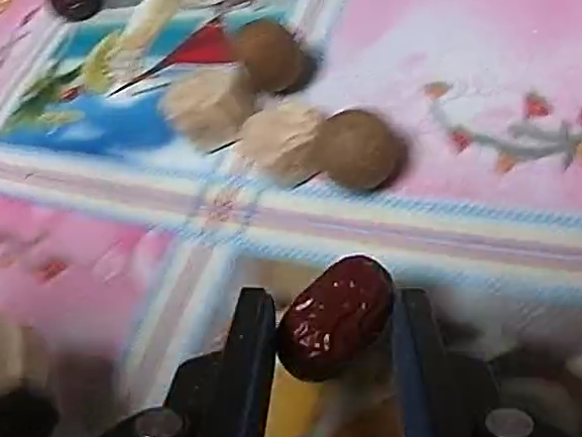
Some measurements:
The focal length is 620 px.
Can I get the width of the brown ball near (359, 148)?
Approx. 2.3 centimetres

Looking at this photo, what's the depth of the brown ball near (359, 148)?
Approx. 16.1 centimetres

